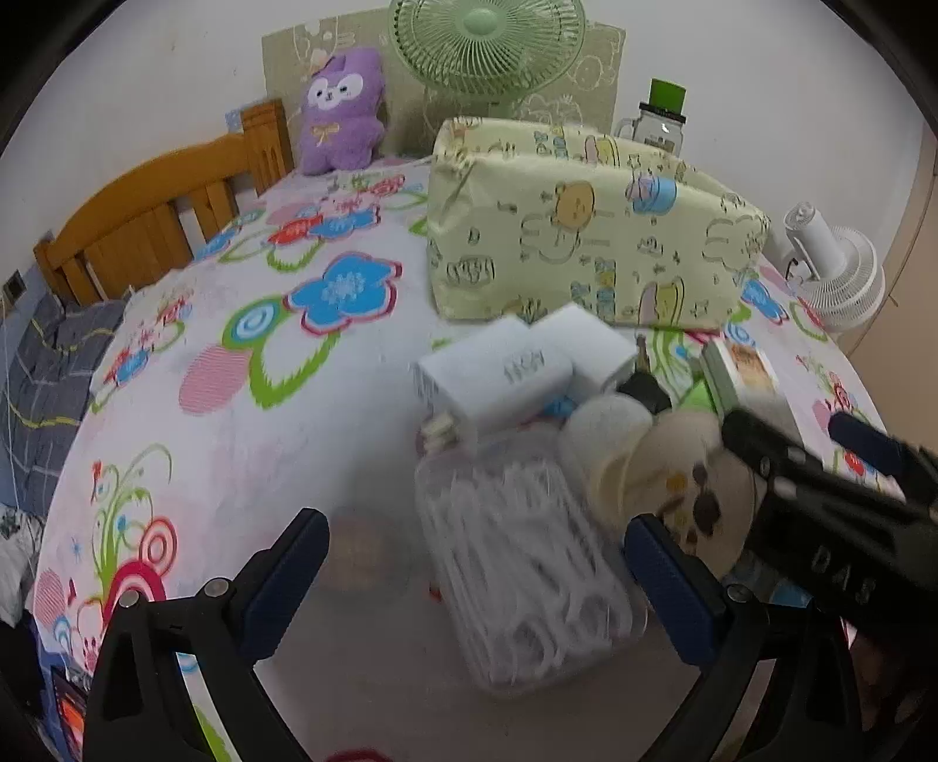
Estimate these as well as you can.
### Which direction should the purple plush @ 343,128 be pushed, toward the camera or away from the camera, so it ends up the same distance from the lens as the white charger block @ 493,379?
Toward the camera.

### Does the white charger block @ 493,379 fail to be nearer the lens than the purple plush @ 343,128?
No.

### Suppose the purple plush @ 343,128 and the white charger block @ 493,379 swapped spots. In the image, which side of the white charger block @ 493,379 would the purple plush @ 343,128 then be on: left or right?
Right.

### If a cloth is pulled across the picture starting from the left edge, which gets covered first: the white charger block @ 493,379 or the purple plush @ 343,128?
The purple plush.

